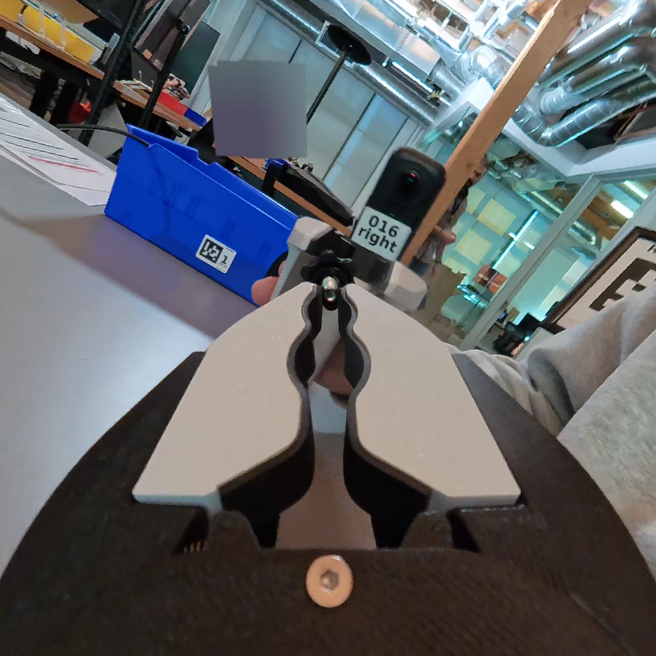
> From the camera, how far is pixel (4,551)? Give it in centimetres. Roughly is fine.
14
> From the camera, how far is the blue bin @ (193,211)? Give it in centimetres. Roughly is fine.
44
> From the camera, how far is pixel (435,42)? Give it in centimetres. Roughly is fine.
415
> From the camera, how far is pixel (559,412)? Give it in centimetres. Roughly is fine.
38
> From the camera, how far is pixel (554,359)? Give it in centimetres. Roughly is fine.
39
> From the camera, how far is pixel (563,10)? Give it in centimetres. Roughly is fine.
247
